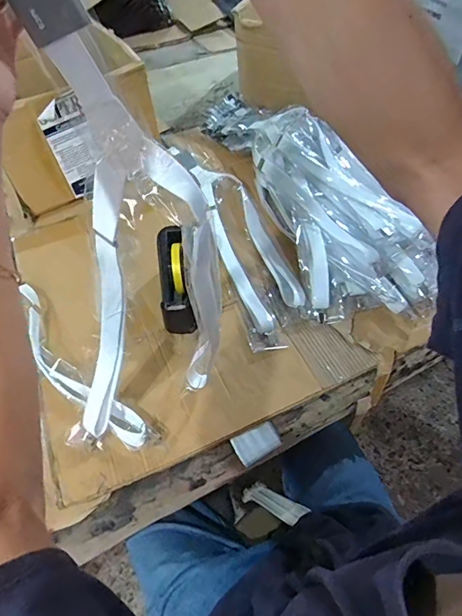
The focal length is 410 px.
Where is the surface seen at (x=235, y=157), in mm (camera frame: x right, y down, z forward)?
(10, -357, 964)

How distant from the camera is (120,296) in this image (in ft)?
1.580

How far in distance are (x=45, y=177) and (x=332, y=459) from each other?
0.780 m

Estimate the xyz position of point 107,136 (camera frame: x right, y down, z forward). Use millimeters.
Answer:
(-98, -137, 325)

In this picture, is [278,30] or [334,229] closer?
[278,30]

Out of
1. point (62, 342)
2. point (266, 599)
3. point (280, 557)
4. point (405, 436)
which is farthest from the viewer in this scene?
point (405, 436)

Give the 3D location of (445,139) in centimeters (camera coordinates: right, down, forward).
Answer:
(12.9, -10.1, 24.5)

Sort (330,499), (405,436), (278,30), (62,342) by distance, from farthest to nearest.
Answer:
(405,436) > (62,342) > (330,499) > (278,30)

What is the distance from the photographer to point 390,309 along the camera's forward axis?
693 mm

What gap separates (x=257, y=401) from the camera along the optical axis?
637 millimetres

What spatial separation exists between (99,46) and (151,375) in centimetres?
74.9

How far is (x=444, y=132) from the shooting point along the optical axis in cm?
24.4

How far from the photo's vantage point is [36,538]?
0.772 feet

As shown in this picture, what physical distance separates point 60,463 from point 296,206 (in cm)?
58.6

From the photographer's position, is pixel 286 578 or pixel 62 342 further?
pixel 62 342

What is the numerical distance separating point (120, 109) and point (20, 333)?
0.185 metres

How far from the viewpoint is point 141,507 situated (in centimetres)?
57.2

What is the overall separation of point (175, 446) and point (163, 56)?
1380mm

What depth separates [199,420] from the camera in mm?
622

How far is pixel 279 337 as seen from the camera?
69.4cm

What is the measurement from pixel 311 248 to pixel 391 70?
0.515m

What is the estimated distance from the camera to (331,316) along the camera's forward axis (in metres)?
0.712

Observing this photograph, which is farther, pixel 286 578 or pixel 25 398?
pixel 286 578
